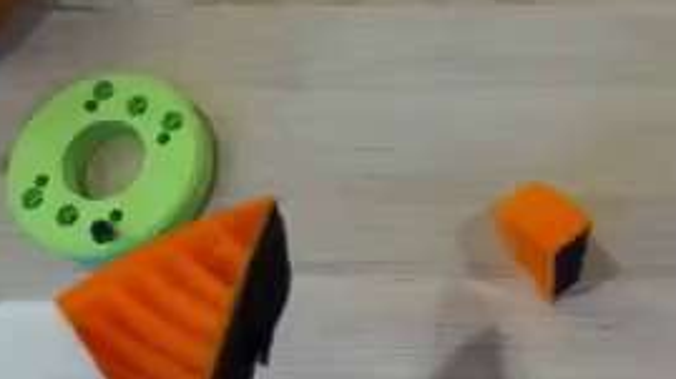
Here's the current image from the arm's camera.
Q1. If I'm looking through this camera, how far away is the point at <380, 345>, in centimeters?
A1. 40.8 cm

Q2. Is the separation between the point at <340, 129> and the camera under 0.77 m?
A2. Yes

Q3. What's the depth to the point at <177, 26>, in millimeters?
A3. 477 mm

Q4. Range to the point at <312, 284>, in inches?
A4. 16.6 in

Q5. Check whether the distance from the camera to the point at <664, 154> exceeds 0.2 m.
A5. Yes

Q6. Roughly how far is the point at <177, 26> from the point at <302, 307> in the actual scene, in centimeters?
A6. 16.0 cm

